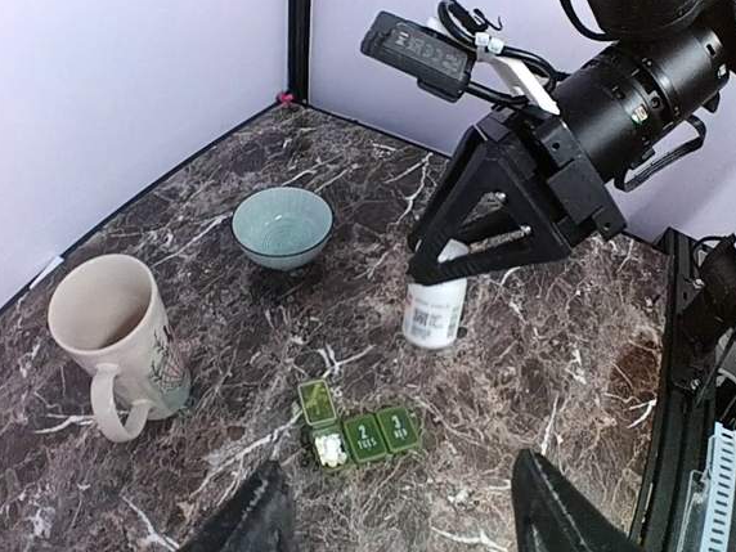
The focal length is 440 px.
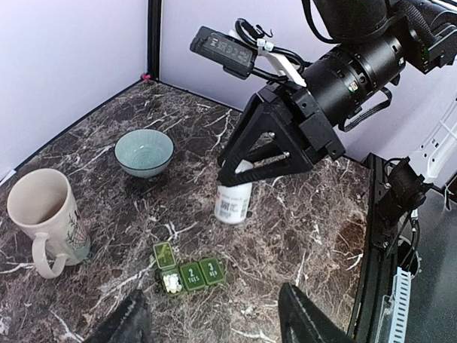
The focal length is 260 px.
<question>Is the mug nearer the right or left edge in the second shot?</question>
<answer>left</answer>
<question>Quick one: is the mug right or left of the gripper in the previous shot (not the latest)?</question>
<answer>left</answer>
